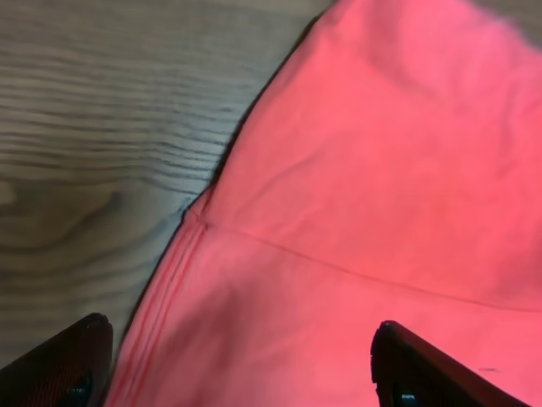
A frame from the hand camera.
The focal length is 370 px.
<question>What's the approach-axis offset to the red cloth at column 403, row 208 from the fingertips?</question>
<answer>9.3 cm.</answer>
<question>pointing line of jaws within 3 cm of the red cloth</question>
<answer>No.</answer>
